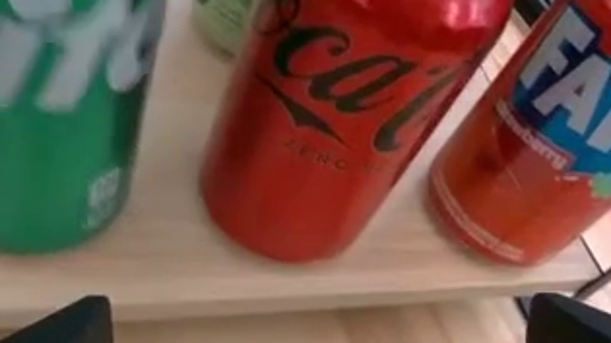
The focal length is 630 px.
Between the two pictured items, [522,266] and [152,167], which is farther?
[522,266]

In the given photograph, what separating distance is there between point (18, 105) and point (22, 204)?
0.040m

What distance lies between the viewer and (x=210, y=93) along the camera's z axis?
27.1 centimetres

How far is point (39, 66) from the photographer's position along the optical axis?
0.135 metres

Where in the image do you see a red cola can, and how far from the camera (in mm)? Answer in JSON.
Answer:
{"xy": [353, 70], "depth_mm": 160}

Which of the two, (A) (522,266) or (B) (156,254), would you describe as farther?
(A) (522,266)

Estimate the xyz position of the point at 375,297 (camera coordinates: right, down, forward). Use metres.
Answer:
(0.026, 0.048, 0.240)

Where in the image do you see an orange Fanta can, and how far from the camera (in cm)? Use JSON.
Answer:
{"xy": [584, 109], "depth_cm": 20.6}

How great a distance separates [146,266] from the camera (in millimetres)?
209

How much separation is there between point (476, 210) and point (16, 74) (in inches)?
6.91

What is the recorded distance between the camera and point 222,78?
0.281 meters

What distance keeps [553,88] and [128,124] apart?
0.135 m

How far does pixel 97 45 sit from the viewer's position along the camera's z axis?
13.9 centimetres

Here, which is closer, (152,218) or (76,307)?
(76,307)

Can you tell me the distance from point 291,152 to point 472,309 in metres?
0.166

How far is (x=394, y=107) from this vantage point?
16.7 centimetres

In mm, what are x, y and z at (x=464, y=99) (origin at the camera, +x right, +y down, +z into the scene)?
(83, -37, 340)

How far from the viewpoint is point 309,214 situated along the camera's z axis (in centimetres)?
20.1

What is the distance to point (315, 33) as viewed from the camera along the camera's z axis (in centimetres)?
15.8
